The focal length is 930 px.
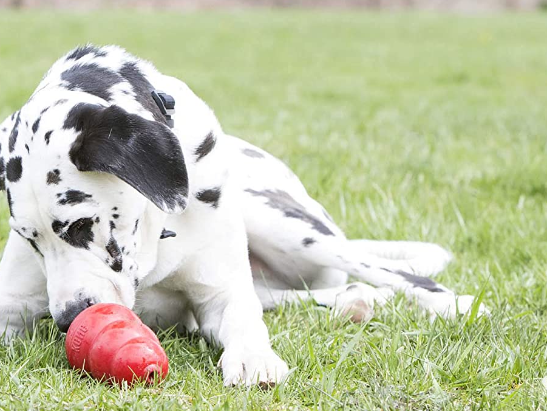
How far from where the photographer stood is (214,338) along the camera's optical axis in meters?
3.29

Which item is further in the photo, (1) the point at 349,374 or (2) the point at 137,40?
(2) the point at 137,40

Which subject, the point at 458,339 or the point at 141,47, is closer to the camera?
the point at 458,339

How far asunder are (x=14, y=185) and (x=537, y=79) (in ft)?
32.1

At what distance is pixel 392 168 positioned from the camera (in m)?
6.08

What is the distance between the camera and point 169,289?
11.2ft

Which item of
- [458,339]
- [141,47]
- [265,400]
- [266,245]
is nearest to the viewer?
[265,400]

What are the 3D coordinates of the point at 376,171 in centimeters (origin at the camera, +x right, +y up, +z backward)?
(65, 22, -593)

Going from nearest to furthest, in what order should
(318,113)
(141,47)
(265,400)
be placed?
(265,400) → (318,113) → (141,47)

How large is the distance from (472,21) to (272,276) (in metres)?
20.1

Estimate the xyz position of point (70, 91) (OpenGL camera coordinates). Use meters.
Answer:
(-0.69, 0.39, -3.09)

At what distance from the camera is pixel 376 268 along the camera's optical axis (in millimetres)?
3920

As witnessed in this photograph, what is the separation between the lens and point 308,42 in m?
16.2

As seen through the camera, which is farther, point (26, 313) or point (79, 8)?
point (79, 8)

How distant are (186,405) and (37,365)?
1.98 ft

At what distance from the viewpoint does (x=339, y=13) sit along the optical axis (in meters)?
25.4

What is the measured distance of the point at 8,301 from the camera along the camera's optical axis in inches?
129

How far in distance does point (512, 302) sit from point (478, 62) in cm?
1025

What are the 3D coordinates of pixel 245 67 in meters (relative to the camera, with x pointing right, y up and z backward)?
(-0.38, 1.88, -12.59)

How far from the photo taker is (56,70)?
3.43 m

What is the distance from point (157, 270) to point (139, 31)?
45.9 ft

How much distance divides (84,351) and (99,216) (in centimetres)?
41

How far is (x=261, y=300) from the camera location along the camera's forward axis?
3.79m
